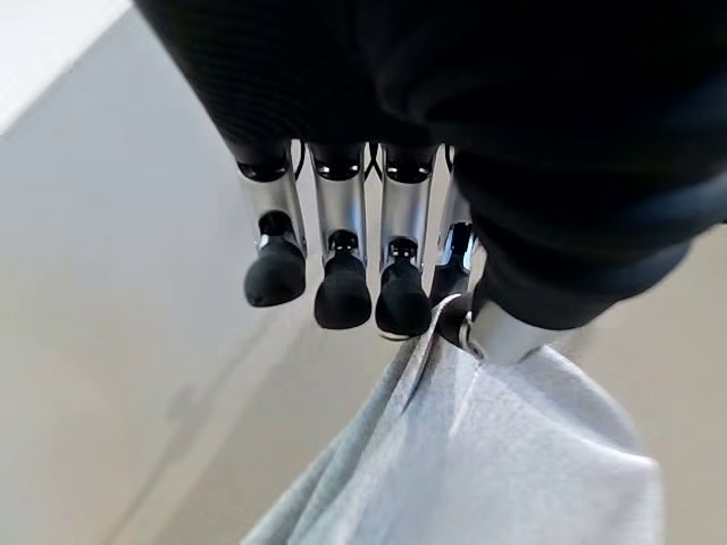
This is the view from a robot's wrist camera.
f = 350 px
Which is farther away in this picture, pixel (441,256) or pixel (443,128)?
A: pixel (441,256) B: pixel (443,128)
A
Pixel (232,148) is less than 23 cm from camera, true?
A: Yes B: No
A
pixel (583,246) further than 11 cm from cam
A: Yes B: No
B
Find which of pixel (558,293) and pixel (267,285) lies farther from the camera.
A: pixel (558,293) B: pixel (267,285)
B
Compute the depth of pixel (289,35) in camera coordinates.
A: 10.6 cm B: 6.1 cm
B
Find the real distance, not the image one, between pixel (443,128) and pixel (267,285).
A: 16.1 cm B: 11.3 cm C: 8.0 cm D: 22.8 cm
C
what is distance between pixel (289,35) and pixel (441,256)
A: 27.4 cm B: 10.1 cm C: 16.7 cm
B
